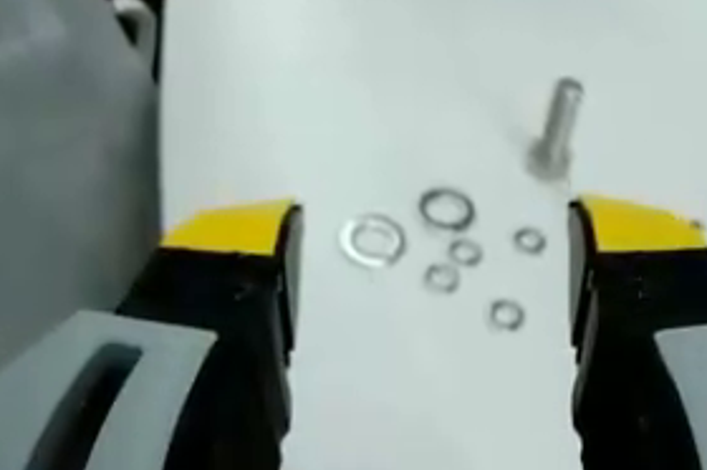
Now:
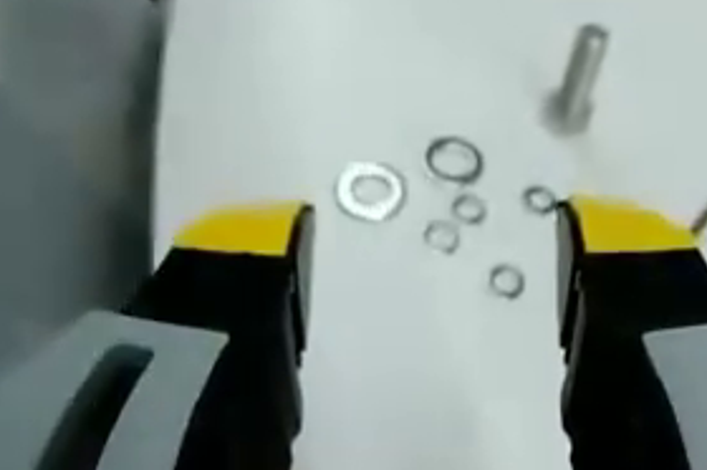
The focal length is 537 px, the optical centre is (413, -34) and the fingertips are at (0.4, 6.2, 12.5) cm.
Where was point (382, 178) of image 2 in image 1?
[381, 228]
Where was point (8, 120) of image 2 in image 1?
[21, 183]
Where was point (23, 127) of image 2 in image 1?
[35, 191]
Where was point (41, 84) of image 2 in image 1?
[45, 152]
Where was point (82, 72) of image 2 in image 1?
[85, 137]
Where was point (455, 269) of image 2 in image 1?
[455, 307]
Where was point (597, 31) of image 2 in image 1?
[572, 84]
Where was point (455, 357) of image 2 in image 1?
[462, 385]
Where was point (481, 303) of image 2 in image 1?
[481, 337]
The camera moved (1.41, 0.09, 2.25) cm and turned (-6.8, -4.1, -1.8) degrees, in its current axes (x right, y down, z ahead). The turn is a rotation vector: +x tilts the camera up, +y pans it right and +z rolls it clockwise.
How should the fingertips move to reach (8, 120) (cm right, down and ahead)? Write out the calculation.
In image 1: (21, 183)
Lens distortion: significant, but it mostly cancels in the depth
Corrected for the turn = (21, 183) rotated by (6.8, 4.1, 1.8) degrees = (85, 93)
Disparity in x = 85 − 8 = 77 px
Pixels from centre = 85 − 413 = -328 px
Depth = (focal length × move right − pixels from centre × move ahead) / disparity = (537 × 1.41 − (-328) × 2.25) / 77 = (757.17 − (-738)) / 77 = 1495.17 / 77 = 19.4 cm
Right of the camera ≈ -19.2 cm
Down from the camera ≈ 7.3 cm
Offset = (right, down, depth) − fingertips = (-19.2, 7.3, 19.4) − (0.4, 6.2, 12.5) = (-19.6, 1.1, 6.9) cm
Would the fingertips close on that exact spot? no
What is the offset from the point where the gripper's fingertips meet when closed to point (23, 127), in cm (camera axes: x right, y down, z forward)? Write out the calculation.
In image 1: (35, 191)
Lens distortion: significant, but it mostly cancels in the depth
Corrected for the turn = (35, 191) rotated by (6.8, 4.1, 1.8) degrees = (98, 101)
Disparity in x = 98 − 23 = 75 px
Pixels from centre = 98 − 413 = -315 px
Depth = (focal length × move right − pixels from centre × move ahead) / disparity = (537 × 1.41 − (-315) × 2.25) / 75 = (757.17 − (-708.75)) / 75 = 1465.92 / 75 = 19.5 cm
Right of the camera ≈ -18.3 cm
Down from the camera ≈ 7.6 cm
Offset = (right, down, depth) − fingertips = (-18.3, 7.6, 19.5) − (0.4, 6.2, 12.5) = (-18.7, 1.4, 7.0) cm
Would the fingertips close on that exact spot? no
